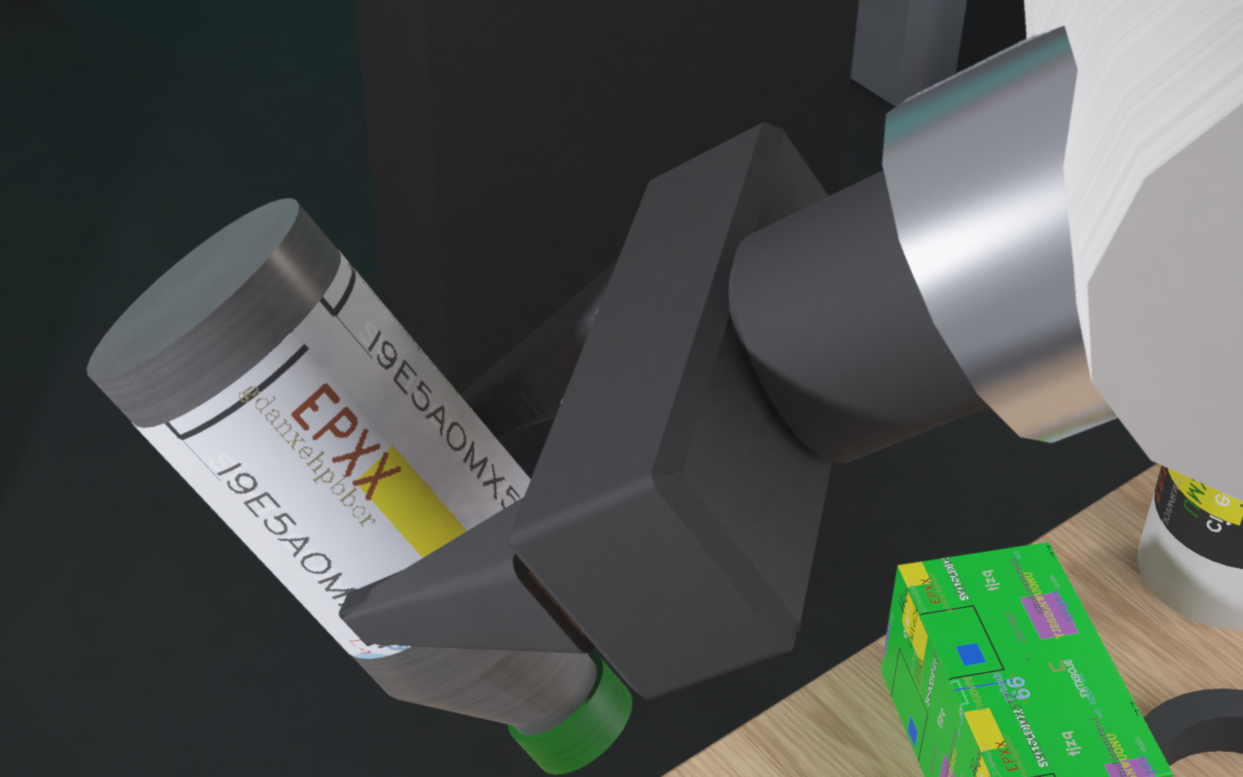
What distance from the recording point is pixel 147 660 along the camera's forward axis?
2.014m

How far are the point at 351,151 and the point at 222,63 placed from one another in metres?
0.325

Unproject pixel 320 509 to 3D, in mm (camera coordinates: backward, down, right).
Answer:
(-415, 27, -67)

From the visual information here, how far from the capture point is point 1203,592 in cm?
85.1

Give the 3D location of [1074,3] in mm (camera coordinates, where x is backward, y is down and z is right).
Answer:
(-342, -71, 83)

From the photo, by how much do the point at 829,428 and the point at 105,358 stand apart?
16.5cm

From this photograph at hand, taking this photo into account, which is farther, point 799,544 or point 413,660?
point 413,660

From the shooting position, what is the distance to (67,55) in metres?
2.922

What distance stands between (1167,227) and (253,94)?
266.7cm

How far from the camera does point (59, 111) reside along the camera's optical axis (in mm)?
2806

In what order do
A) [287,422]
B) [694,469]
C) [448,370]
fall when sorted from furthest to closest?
1. [448,370]
2. [287,422]
3. [694,469]

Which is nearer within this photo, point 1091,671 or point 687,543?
point 687,543

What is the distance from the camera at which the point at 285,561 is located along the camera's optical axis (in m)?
0.427

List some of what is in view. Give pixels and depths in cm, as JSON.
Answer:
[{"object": "bottle", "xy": [339, 459], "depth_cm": 41.1}]

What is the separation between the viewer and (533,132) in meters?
1.969

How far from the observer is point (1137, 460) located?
2.269m

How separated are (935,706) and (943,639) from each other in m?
0.029

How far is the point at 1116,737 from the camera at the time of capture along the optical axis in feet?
2.377
